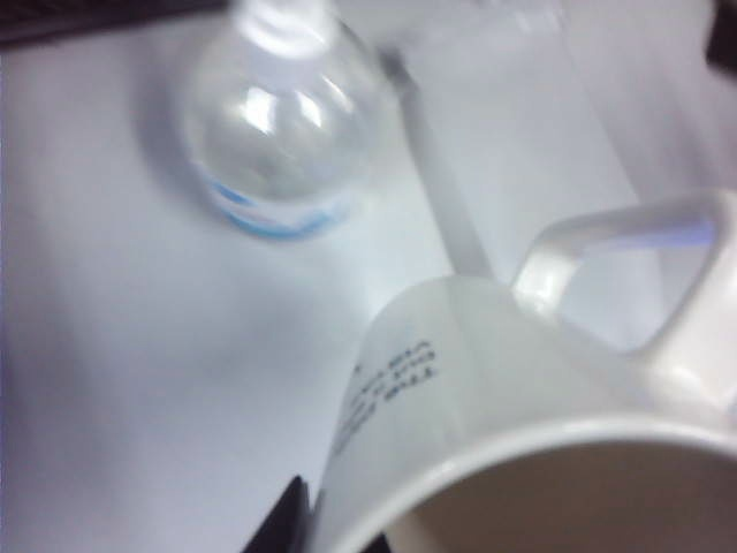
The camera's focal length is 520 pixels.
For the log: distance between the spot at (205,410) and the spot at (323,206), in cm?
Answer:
My estimate is 11.9cm.
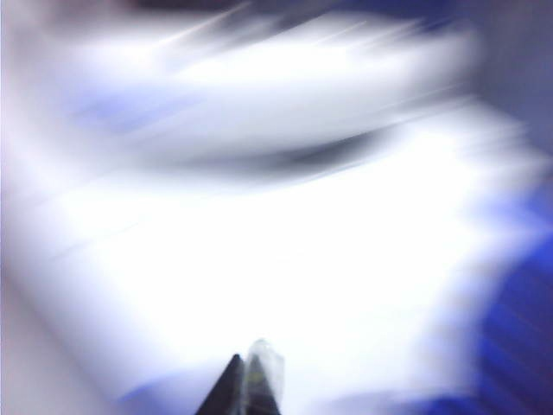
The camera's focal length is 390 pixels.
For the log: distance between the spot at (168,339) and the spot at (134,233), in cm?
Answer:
My estimate is 7.3cm.
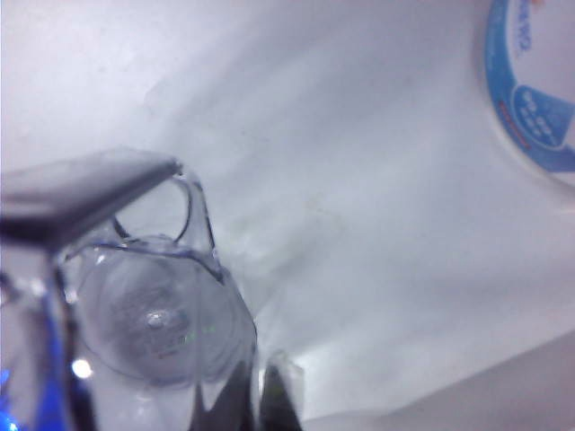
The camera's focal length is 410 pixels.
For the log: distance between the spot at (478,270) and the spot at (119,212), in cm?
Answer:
My estimate is 12.3cm.
